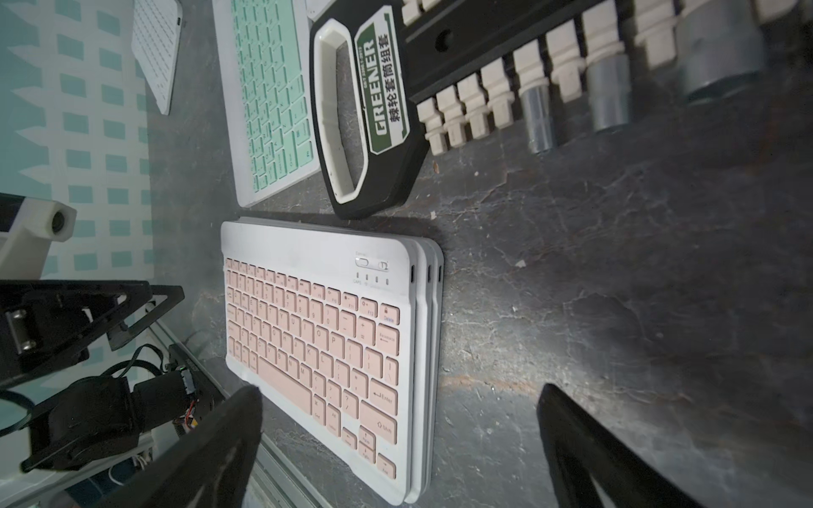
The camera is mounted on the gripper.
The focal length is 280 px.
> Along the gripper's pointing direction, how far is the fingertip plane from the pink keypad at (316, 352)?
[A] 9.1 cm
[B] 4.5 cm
A
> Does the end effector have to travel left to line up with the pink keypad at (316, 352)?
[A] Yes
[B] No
A
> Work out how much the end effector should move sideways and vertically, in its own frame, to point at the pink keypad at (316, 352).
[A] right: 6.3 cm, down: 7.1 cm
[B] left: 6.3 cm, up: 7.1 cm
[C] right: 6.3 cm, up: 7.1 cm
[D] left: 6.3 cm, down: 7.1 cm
D
